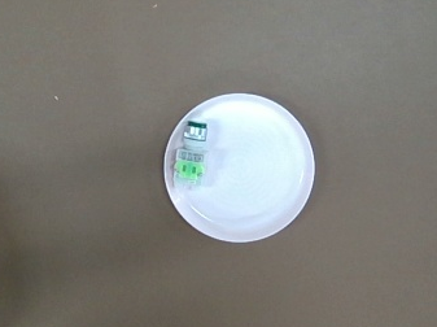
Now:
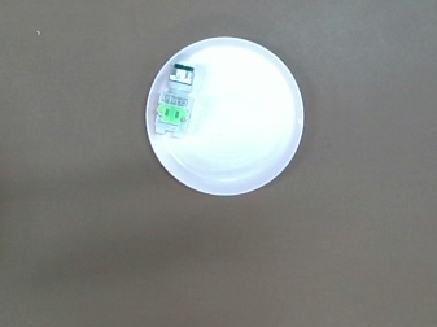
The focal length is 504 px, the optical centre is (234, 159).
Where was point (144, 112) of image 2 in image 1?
[162, 169]
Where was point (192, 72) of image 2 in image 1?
[205, 128]
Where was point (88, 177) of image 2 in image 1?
[112, 230]
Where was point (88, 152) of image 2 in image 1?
[111, 207]
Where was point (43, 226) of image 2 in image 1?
[72, 279]
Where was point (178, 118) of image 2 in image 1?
[195, 173]
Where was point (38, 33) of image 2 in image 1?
[56, 98]
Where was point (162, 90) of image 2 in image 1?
[178, 147]
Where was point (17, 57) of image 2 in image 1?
[38, 122]
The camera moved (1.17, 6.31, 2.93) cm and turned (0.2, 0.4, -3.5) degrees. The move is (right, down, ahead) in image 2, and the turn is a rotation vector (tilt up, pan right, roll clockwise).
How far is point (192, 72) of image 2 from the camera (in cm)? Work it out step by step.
Match in image 1: (205, 128)
Lens distortion: small
Without the rotation = (205, 128) rotated by (-0.2, -0.4, 3.5) degrees = (203, 128)
Parallax in y = 128 - 72 = 56 px
Pixels from centre = 128 - 159 = -31 px
Depth = (focal length · move down - pixels from centre · move ahead) / parallax = (504 · 6.31 - (-31) · 2.93) / 56 = (3180.24 - (-90.83)) / 56 = 3271.07 / 56 = 58.4 cm
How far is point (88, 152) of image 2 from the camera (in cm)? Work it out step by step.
Match in image 1: (111, 207)
Lens distortion: small
Without the rotation = (111, 207) rotated by (-0.2, -0.4, 3.5) degrees = (104, 201)
Parallax in y = 201 - 152 = 49 px
Pixels from centre = 201 - 159 = 42 px
Depth = (focal length · move down - pixels from centre · move ahead) / parallax = (504 · 6.31 - 42 · 2.93) / 49 = (3180.24 - 123.06) / 49 = 3057.18 / 49 = 62.4 cm
